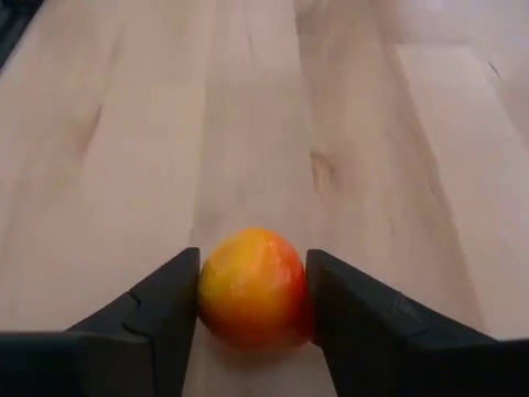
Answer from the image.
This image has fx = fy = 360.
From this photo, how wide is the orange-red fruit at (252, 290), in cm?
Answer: Just about 2.7 cm.
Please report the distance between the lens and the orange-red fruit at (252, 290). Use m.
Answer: Maybe 0.082 m.
